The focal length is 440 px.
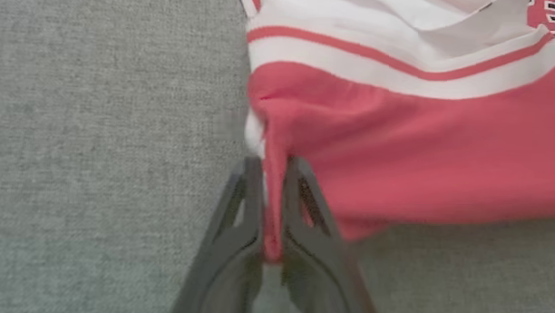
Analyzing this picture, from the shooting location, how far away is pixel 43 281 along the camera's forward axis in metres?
0.110

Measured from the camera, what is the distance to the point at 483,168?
0.144 m

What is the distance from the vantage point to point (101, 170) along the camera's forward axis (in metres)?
0.126

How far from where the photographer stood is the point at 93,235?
11.8 cm

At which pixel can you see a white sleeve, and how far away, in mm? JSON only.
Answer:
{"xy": [401, 6], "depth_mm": 168}

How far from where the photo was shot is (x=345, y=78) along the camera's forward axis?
12.8 centimetres

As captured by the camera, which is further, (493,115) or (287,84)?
(493,115)

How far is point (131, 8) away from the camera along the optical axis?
15.7cm

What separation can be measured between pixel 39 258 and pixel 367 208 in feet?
0.284

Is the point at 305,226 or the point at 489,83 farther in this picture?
the point at 489,83

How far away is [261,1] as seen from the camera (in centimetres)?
16.2

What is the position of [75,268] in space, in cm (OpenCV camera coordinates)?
(-5.2, 2.9, 11.4)

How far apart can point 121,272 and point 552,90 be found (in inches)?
6.71

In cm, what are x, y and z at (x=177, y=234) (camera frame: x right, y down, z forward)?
(-2.8, 2.2, 12.4)

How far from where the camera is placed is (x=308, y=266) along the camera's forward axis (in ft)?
0.245

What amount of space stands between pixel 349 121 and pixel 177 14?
0.080 meters

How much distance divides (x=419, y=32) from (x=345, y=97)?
0.054 metres
